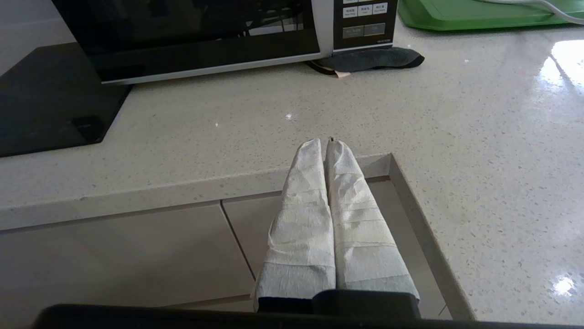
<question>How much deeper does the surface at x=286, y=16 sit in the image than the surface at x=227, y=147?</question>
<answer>0.061 m.</answer>
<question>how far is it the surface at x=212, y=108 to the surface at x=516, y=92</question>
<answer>0.418 m.</answer>
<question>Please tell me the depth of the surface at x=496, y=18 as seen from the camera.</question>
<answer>0.522 m.</answer>
